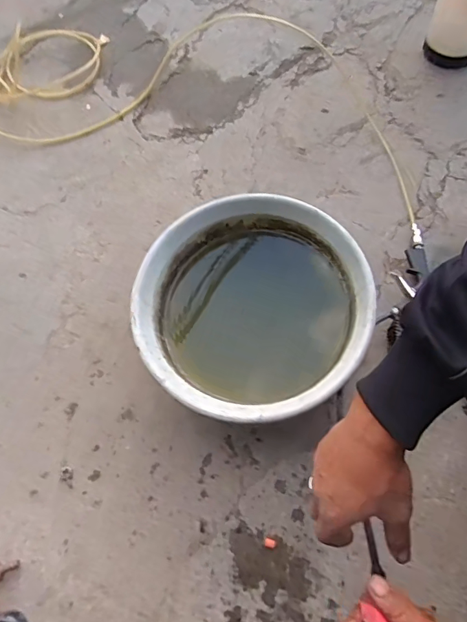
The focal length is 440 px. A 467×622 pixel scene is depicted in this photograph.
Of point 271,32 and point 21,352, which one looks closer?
point 21,352

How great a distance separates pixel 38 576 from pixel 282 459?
39.6 centimetres

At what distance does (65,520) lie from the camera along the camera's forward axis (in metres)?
0.742

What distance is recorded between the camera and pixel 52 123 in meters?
1.053

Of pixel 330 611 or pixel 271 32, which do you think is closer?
pixel 330 611

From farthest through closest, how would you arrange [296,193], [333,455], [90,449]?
[296,193] > [90,449] > [333,455]

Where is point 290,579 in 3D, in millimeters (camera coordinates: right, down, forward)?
(85, 382, 674)

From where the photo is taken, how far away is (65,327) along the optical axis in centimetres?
85.2

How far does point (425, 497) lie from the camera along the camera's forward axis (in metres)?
0.685

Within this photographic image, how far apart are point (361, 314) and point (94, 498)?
1.674 ft

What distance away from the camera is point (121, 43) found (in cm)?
110.2

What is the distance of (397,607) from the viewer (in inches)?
14.61

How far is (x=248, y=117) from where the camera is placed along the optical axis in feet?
3.217

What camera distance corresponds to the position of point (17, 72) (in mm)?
1095

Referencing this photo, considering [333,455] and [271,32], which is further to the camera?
[271,32]

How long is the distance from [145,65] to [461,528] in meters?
1.193

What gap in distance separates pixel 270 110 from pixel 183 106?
0.203 meters

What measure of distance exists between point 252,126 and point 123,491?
0.768 metres

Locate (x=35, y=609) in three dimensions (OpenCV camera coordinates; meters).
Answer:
(-0.279, 0.421, 0.701)

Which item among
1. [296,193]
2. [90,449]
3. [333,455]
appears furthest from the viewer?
[296,193]

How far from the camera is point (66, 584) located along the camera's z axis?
2.340 feet

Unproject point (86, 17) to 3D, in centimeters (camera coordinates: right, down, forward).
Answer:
(-38.5, -77.1, 111.4)

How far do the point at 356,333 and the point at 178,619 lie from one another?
0.478 metres
